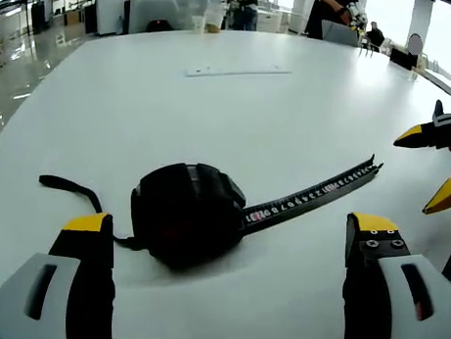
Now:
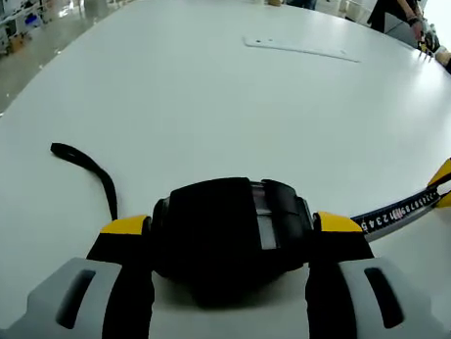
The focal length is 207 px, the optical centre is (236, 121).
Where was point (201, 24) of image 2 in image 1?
[147, 62]
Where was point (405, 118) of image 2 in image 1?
[338, 112]
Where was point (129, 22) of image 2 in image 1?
[84, 64]
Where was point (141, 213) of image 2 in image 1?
[122, 217]
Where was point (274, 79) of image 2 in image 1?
[213, 102]
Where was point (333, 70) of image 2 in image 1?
[266, 84]
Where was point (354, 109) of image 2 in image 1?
[285, 114]
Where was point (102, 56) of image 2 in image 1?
[66, 99]
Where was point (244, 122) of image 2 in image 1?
[190, 140]
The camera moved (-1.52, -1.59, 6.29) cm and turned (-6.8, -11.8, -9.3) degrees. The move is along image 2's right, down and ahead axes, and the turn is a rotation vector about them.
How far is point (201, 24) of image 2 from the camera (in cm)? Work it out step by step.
Same point in image 1: (147, 62)
Lens distortion: too large to triangulate
Depth by eye ≈ 50.4 cm
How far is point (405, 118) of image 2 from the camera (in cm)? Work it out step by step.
Same point in image 1: (338, 112)
Lens distortion: too large to triangulate
Depth by eye ≈ 30.3 cm
